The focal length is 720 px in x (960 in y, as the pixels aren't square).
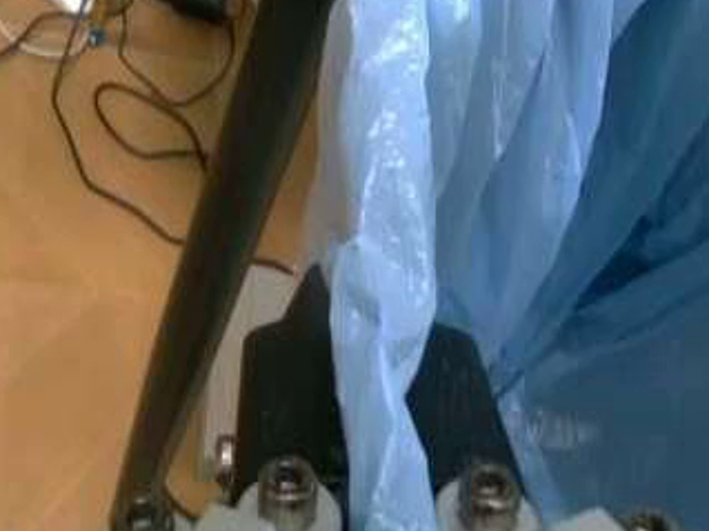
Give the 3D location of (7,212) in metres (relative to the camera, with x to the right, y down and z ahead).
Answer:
(-0.483, -0.056, 0.969)

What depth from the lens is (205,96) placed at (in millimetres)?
1230

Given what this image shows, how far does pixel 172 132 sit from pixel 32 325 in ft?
1.183

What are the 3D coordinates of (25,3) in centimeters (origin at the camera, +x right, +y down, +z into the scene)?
(-54.8, -32.8, 117.1)

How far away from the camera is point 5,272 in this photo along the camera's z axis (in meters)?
0.926

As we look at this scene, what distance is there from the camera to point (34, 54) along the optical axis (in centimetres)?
112.7

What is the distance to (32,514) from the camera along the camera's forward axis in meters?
0.797

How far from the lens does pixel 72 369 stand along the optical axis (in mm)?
900

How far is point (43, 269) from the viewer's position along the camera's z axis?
95.1 centimetres

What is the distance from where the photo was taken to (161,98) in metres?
1.186

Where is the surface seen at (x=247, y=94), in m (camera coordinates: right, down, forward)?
(-0.060, -0.072, 0.408)

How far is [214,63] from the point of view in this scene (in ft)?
4.200

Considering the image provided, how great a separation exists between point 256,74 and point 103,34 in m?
0.912

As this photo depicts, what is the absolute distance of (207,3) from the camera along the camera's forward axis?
1325mm
